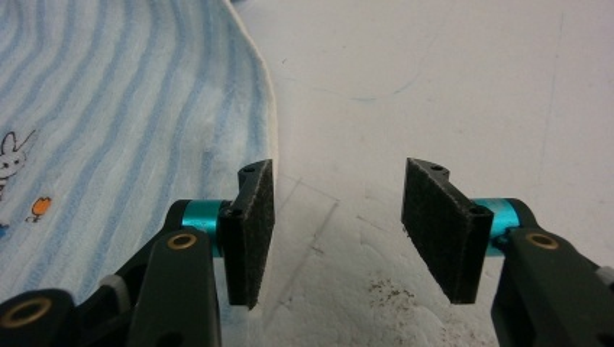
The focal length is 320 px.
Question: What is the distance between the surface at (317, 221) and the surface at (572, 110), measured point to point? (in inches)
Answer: 5.9 inches

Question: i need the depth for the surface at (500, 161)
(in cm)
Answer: 14.7 centimetres

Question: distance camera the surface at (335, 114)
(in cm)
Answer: 16.6 centimetres

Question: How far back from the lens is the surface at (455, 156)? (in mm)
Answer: 149 millimetres

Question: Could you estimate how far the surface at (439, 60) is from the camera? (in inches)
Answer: 7.5 inches

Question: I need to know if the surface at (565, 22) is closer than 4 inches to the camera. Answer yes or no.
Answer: no

